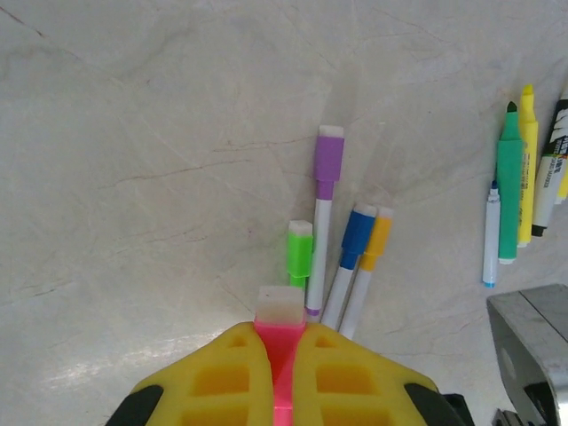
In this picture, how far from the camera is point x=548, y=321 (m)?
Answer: 0.094 metres.
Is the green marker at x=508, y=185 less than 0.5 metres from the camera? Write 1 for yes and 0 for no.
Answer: 1
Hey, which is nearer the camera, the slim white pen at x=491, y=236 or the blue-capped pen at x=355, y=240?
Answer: The blue-capped pen.
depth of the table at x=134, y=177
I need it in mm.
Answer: 162 millimetres.
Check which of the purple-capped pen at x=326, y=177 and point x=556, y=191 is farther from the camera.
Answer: Point x=556, y=191.
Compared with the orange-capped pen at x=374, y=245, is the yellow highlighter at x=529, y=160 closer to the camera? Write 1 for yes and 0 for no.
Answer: 0
